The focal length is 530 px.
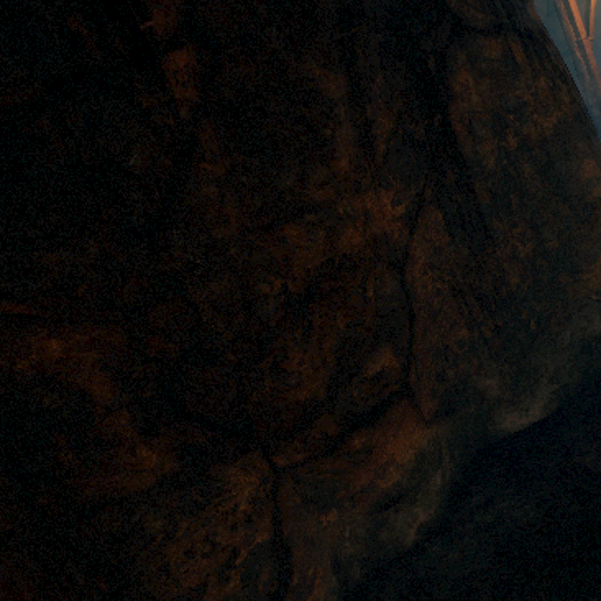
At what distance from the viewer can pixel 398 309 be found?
375 centimetres

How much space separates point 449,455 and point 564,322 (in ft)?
5.74

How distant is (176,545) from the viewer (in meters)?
3.10

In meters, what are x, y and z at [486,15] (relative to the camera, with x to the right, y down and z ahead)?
(1.55, -2.34, 4.26)

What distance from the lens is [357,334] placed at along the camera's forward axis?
349cm

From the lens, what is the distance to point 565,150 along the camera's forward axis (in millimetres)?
4735

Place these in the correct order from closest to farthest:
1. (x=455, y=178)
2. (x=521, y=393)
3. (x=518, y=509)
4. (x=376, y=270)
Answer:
(x=376, y=270) < (x=518, y=509) < (x=455, y=178) < (x=521, y=393)

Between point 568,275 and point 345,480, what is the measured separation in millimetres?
2876

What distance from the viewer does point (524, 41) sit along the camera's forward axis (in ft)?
15.0

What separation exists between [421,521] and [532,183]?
10.3 ft

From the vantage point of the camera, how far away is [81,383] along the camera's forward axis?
108 inches

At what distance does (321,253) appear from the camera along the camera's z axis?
3.30 m

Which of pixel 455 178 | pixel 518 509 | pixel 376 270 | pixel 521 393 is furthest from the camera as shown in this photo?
pixel 521 393

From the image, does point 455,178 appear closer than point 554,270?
Yes

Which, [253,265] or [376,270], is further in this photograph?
[376,270]

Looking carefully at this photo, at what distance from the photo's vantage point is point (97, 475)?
9.24 feet

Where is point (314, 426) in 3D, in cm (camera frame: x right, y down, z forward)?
(10, 82, 338)

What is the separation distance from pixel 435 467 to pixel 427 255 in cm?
175

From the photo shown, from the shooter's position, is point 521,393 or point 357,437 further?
point 521,393

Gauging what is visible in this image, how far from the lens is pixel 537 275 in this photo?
470 cm

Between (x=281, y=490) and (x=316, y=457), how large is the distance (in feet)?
1.02

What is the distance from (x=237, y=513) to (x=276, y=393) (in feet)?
2.72

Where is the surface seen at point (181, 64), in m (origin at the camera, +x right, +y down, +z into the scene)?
(-0.54, -1.09, 2.64)
